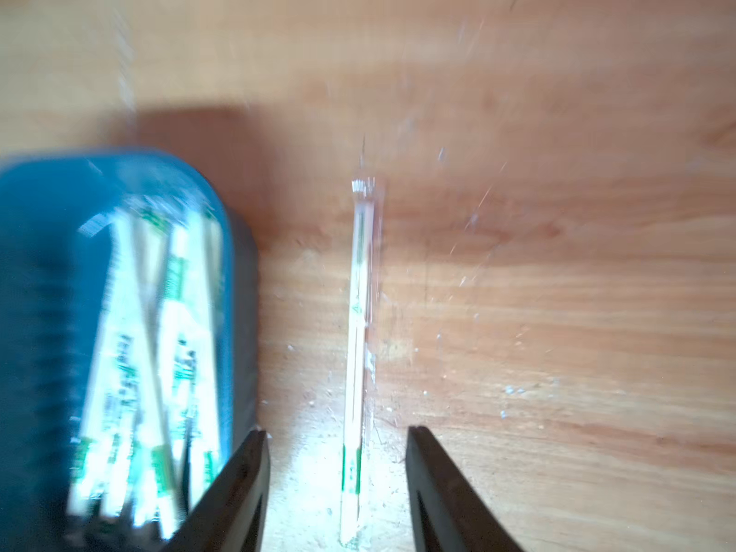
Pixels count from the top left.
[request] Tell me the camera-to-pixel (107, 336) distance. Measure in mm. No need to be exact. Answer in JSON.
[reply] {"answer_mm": 209}
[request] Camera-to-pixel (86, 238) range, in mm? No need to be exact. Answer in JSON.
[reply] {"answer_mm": 215}
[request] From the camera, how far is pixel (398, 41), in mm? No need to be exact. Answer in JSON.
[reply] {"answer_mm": 212}
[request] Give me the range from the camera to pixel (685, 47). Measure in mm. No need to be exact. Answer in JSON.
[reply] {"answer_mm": 205}
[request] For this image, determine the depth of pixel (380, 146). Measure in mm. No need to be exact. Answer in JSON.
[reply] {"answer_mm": 211}
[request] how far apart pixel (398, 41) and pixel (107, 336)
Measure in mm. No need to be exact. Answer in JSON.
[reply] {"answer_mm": 284}
